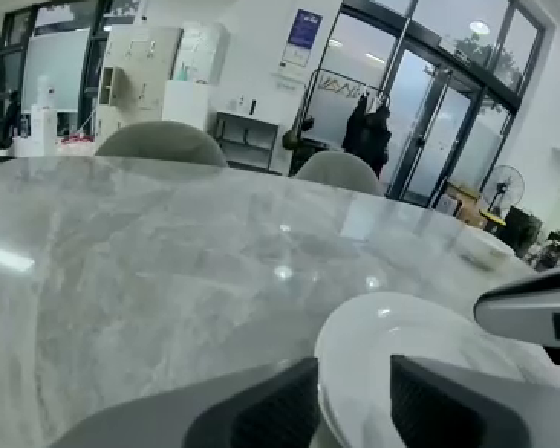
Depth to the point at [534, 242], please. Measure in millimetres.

Approximately 2507 mm

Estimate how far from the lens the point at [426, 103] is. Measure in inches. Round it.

Approximately 110 in

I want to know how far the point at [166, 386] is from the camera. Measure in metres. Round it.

Approximately 0.11 m

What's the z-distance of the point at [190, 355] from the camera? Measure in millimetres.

Approximately 125 mm

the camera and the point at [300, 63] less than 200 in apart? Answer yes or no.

Yes

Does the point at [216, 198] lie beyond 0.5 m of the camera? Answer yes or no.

No

